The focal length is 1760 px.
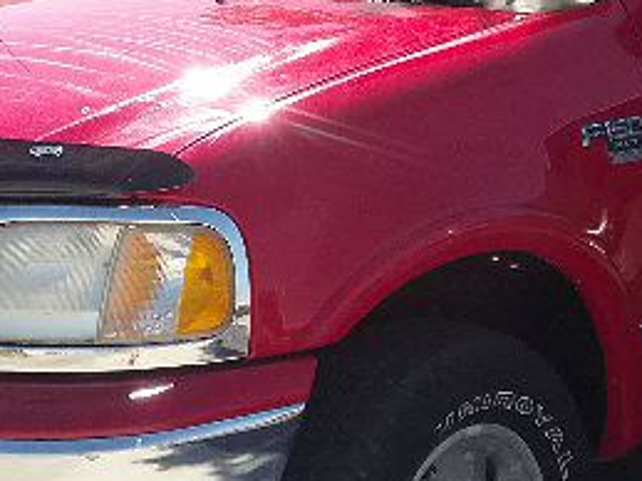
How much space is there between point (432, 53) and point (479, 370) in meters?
0.61

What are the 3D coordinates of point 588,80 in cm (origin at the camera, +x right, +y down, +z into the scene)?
(54, -32, 353)

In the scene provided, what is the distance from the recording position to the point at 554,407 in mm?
3477

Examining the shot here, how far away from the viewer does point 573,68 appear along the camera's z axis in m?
3.52

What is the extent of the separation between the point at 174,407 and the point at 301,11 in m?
1.15

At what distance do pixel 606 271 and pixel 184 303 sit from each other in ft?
3.28

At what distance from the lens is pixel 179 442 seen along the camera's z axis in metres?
2.89

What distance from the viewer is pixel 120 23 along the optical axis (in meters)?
3.72

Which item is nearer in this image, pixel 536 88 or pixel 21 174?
pixel 21 174

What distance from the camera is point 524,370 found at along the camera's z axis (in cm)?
339

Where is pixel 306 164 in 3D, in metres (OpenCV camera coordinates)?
(-0.03, -0.13, 3.03)

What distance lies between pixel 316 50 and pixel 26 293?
0.78m

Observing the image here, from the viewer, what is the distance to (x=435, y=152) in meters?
3.21

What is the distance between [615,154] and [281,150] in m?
0.85

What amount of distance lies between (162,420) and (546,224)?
2.97 feet

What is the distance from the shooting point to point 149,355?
2.92m

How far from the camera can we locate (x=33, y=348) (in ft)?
9.58

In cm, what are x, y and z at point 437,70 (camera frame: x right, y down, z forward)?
(22, -32, 331)

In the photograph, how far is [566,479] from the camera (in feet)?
11.7

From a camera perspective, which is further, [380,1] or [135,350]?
[380,1]

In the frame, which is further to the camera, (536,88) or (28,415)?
(536,88)
